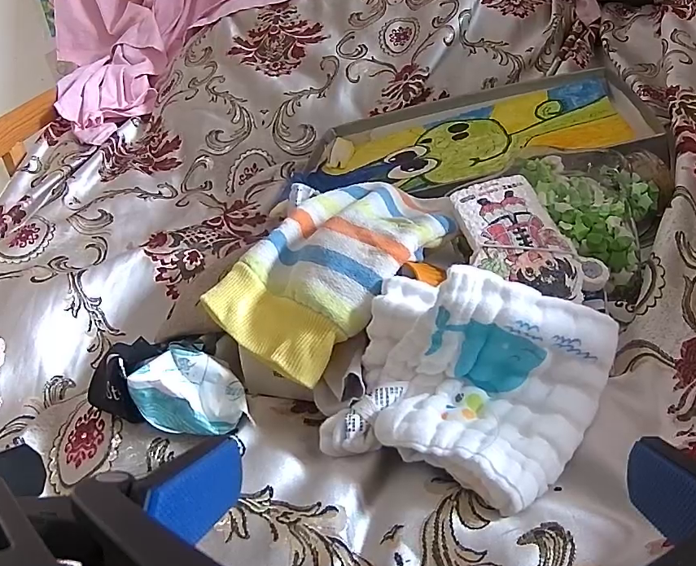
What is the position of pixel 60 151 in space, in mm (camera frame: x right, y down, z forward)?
(-448, -200, 844)

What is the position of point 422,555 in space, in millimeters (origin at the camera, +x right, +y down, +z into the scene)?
(31, 123, 252)

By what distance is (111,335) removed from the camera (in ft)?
1.600

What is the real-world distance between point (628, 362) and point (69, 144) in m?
0.861

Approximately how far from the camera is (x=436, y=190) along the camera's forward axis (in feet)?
1.625

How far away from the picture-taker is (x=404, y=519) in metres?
0.271

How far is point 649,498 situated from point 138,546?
9.4 cm

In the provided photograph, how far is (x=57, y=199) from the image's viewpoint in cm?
63.1

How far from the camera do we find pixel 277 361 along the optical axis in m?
0.324

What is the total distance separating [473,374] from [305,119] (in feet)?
1.829

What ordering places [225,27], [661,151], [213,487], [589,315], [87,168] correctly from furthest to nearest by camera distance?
[225,27] → [87,168] → [661,151] → [589,315] → [213,487]

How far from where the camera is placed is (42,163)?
0.851 meters

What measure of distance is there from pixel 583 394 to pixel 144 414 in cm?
25.0

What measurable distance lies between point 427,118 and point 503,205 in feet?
1.338

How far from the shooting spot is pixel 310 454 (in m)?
0.322

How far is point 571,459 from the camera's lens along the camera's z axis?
0.279m

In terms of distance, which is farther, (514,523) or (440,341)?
(440,341)

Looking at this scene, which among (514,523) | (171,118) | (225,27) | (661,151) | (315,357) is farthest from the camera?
(225,27)

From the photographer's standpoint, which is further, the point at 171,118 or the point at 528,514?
the point at 171,118

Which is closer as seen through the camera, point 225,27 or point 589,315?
point 589,315

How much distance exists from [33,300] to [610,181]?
466 millimetres

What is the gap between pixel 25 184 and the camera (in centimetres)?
79.9

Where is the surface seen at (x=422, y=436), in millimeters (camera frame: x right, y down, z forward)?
(34, 73, 280)
